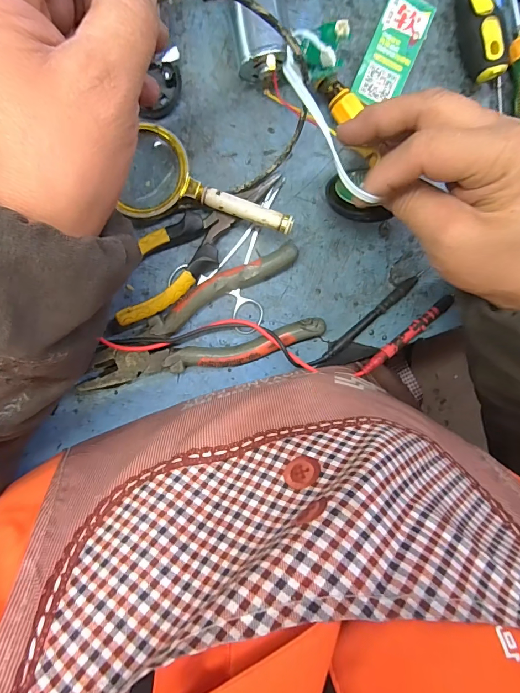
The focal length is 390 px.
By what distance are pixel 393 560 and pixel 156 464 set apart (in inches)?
4.68

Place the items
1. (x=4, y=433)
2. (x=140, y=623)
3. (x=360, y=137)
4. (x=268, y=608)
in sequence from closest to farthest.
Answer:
(x=268, y=608) → (x=140, y=623) → (x=4, y=433) → (x=360, y=137)

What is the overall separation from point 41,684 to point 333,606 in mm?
102

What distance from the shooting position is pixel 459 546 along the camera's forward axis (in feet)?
0.49

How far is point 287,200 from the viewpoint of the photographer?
30.9cm

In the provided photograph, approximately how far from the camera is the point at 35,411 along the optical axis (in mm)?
205

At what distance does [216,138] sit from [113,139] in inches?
6.53

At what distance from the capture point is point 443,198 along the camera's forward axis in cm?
21.4

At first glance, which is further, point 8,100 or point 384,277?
point 384,277

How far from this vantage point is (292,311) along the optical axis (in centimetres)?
31.8

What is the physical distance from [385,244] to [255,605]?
0.28 meters

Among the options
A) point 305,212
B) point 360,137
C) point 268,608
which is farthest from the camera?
point 305,212

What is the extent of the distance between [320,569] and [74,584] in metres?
0.10

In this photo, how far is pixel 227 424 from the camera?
219mm

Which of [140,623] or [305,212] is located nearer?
[140,623]

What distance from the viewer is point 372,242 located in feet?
1.05

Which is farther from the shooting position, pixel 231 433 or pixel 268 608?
pixel 231 433

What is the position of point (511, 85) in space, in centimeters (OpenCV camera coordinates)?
(20.4, -21.2, 31.0)

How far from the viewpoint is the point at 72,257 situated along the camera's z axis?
0.15 m

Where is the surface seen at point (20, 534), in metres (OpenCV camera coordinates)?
(-0.115, 0.090, 0.187)

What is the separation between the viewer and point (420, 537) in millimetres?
147

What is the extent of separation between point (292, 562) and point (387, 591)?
0.102 feet

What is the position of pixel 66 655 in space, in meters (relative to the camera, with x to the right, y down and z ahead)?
(-0.068, 0.108, 0.139)
